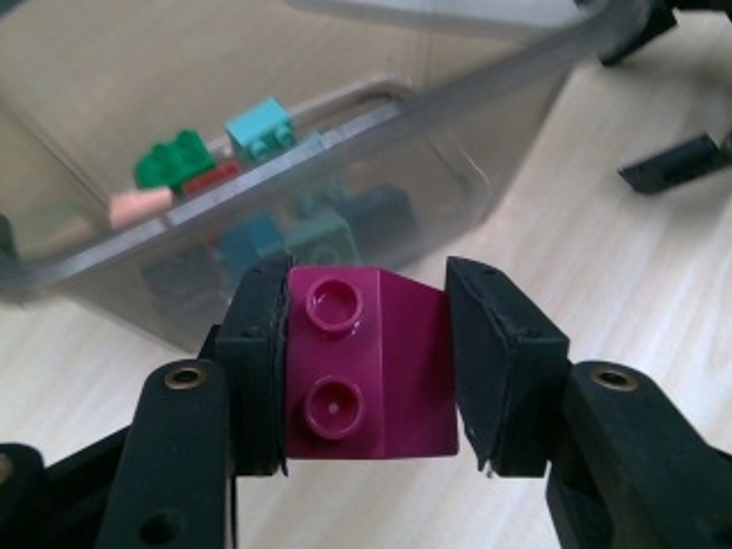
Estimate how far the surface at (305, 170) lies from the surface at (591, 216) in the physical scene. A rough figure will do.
193 mm.
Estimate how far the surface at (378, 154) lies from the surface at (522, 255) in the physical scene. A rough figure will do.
149 mm.
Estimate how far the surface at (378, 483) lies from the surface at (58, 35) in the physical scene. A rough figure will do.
258 mm.
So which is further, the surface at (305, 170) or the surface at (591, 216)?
The surface at (591, 216).
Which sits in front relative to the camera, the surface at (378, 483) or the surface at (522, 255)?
The surface at (378, 483).
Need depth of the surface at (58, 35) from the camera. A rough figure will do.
228 mm.
